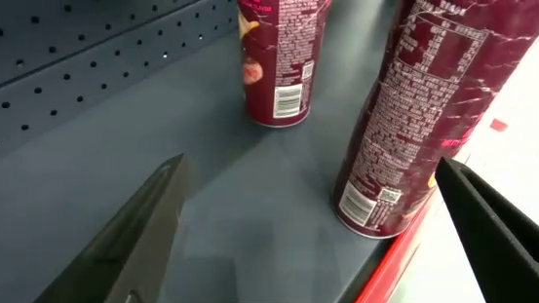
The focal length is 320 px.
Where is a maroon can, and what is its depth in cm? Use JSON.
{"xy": [459, 43], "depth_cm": 11.8}
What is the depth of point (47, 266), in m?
0.208
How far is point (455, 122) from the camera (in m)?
0.144
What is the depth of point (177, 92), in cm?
32.0
